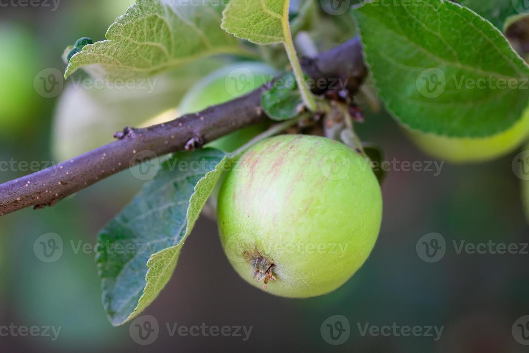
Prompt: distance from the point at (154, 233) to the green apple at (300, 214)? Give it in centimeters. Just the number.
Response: 5.9

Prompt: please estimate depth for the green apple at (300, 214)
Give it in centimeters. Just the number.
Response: 21.1

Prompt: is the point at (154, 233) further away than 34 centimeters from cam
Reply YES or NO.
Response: NO

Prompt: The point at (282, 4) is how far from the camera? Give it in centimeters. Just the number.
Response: 22.0

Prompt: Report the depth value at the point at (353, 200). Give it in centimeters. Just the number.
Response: 21.7

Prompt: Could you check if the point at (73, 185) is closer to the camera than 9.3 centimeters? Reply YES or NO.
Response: NO

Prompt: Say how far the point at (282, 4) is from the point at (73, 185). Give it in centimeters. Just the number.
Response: 8.6

